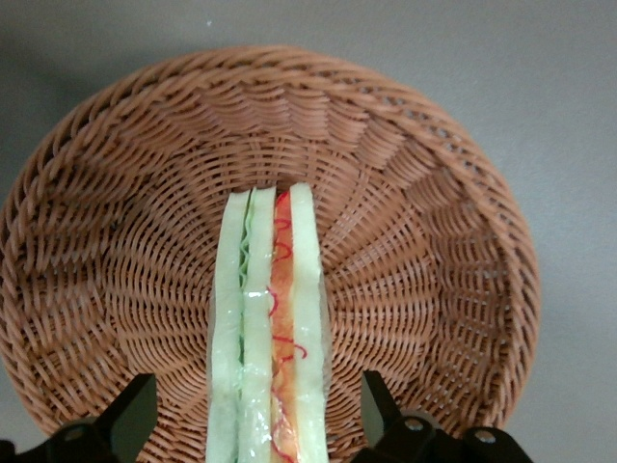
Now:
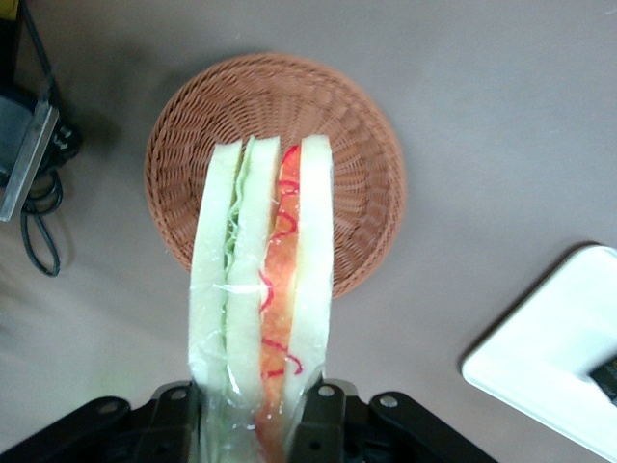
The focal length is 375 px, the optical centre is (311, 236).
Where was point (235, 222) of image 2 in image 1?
moved
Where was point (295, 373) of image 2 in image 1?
moved
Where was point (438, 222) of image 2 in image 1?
[551, 370]
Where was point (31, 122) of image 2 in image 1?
out of view
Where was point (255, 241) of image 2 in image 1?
moved
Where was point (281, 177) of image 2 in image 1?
moved
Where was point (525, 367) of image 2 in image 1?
out of view
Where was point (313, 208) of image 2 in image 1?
moved
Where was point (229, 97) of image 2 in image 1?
[187, 137]
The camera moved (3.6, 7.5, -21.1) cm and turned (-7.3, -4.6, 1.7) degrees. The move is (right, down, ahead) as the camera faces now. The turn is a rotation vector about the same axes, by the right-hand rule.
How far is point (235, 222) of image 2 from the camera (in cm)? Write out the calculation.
Same point in image 1: it moved, so can't triangulate
Depth ≈ 12.8 cm
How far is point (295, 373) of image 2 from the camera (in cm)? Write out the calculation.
Same point in image 1: it moved, so can't triangulate
Depth ≈ 10.9 cm
